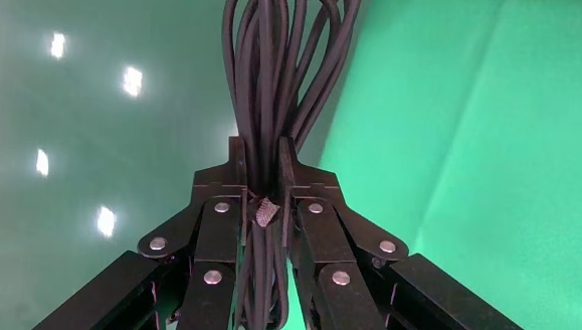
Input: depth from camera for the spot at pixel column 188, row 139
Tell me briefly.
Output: Estimated at 0.561 meters.
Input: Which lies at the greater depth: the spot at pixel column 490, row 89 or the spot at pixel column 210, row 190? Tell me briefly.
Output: The more distant is the spot at pixel column 490, row 89.
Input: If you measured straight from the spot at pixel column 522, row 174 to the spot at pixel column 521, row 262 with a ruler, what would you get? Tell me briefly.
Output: Approximately 0.070 meters.
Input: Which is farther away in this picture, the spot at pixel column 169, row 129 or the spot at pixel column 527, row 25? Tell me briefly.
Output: The spot at pixel column 169, row 129.
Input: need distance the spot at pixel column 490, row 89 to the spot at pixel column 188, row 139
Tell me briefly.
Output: Around 0.352 meters, point to point.
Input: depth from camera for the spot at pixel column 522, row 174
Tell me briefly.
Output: Roughly 0.363 meters from the viewpoint.
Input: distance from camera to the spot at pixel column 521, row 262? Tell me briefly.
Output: The depth is 0.371 meters.
